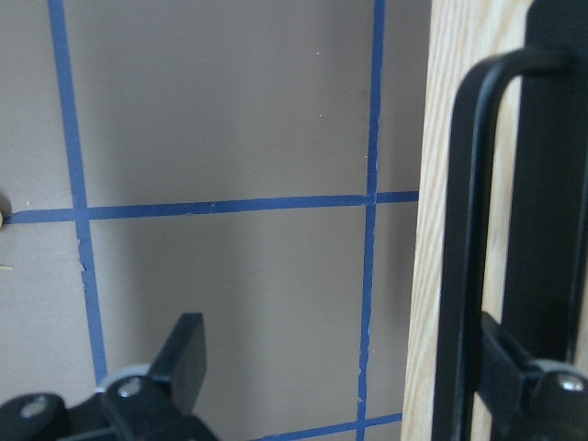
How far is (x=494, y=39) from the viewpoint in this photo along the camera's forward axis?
160 mm

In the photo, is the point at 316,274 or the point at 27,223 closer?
the point at 27,223

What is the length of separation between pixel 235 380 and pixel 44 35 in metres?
0.312

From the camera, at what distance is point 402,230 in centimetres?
39.5

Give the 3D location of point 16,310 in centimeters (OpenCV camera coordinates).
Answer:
(-22.1, 7.1, 33.1)

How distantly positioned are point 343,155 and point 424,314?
17.6 cm

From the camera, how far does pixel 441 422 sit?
0.136 metres

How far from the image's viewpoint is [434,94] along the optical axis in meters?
0.200

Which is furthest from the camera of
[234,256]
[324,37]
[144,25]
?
[234,256]

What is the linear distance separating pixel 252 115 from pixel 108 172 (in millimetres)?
117

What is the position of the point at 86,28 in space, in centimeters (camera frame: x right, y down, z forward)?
(-14.9, -13.2, 29.7)

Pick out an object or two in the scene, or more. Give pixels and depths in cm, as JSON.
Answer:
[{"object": "handle bar", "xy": [459, 230], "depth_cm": 12.4}]

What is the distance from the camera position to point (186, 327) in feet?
0.428

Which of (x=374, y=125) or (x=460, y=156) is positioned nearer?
(x=460, y=156)

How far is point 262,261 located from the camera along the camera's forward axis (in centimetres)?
37.0

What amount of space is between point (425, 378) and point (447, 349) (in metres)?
0.108

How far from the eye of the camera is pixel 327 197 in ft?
1.212

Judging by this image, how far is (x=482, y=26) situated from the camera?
0.165 m
